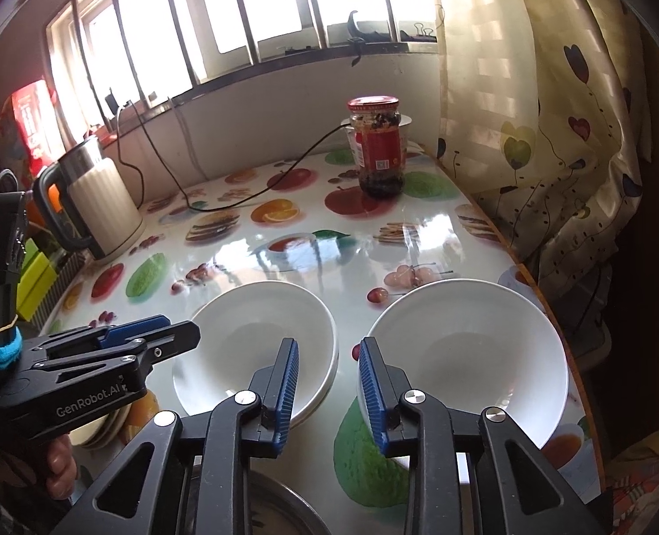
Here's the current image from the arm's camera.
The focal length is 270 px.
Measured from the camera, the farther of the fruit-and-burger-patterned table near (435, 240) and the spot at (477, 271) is the fruit-and-burger-patterned table near (435, 240).
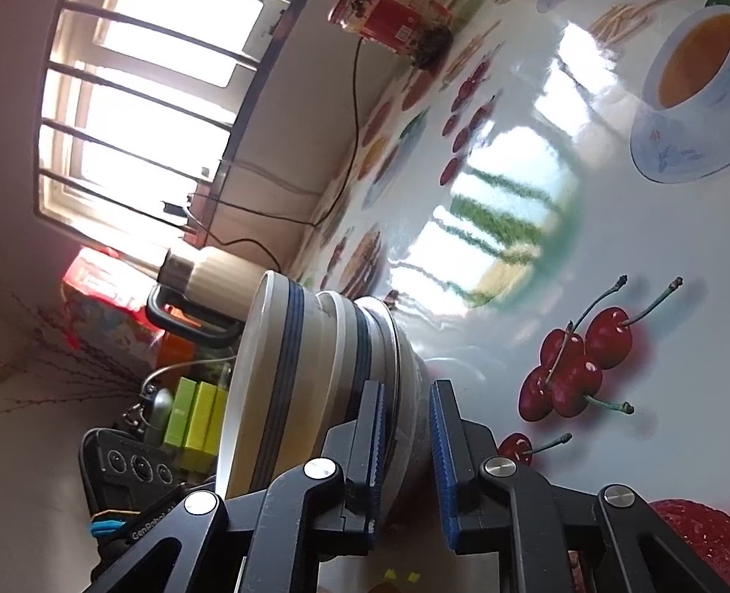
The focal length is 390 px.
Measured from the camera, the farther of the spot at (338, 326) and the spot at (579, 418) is the spot at (338, 326).
